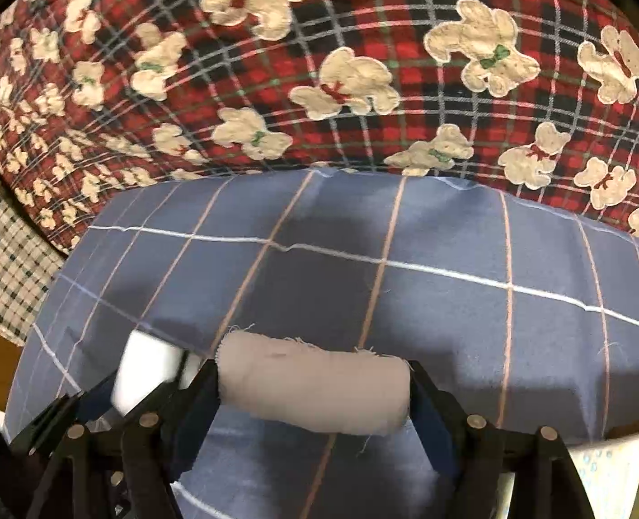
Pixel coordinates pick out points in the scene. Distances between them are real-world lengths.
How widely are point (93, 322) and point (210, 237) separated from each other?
0.155 m

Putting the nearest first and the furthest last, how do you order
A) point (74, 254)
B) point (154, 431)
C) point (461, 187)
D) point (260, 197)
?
point (154, 431)
point (461, 187)
point (260, 197)
point (74, 254)

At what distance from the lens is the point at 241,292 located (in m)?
0.189

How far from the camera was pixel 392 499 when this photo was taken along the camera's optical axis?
0.316 ft

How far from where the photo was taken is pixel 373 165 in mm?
231

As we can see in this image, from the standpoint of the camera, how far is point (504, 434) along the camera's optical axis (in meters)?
0.058

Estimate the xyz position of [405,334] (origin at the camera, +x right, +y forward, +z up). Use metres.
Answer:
(0.050, 0.150, -0.042)

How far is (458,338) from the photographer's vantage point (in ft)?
0.465

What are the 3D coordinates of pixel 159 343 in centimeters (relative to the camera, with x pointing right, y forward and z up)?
(-9.5, 13.9, -4.8)

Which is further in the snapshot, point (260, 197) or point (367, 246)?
point (260, 197)

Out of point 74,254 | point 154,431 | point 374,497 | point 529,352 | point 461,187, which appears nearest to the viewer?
point 154,431

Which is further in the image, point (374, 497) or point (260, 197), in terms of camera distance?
point (260, 197)

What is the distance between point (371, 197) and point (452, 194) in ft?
0.219

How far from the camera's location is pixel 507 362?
0.126 m

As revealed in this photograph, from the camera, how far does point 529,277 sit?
152 millimetres

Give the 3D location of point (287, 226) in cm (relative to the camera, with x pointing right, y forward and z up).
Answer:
(-2.5, 21.8, 2.6)

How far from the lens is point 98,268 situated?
25.7cm

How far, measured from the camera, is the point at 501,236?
6.82 inches

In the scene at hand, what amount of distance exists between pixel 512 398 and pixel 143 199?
1.441 ft

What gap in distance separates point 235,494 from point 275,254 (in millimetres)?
164

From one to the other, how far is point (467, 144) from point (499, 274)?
102mm

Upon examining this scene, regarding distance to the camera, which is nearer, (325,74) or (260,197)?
(325,74)

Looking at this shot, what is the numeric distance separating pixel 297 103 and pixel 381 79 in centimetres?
6.6
